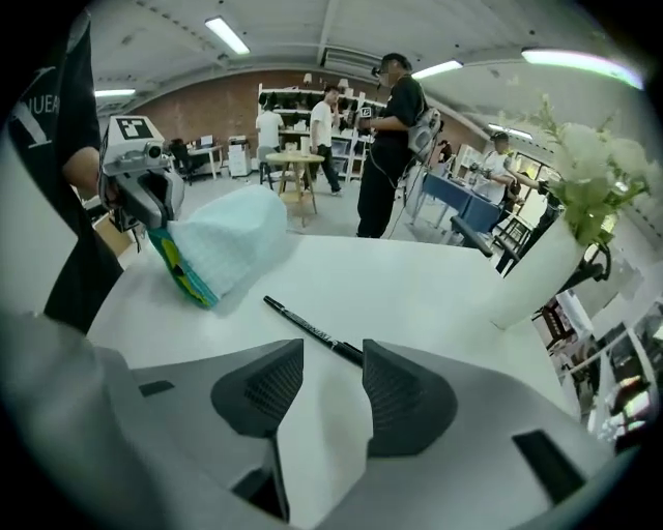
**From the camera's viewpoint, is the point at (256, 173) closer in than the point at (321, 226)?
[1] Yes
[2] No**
2

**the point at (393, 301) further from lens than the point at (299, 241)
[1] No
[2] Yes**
1

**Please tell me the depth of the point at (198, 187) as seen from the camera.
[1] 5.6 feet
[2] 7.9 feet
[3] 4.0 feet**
2

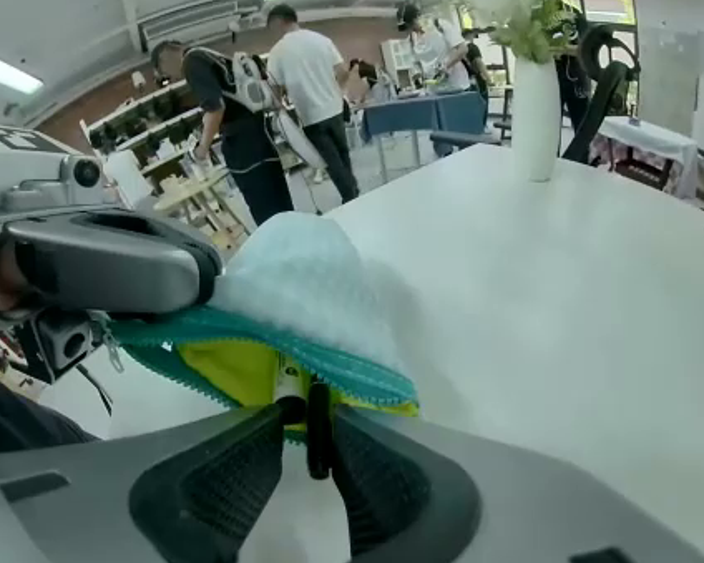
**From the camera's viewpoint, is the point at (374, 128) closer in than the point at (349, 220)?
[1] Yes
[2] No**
2

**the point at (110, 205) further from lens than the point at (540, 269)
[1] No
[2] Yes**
1

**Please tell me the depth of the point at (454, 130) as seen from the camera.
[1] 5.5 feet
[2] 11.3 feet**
1

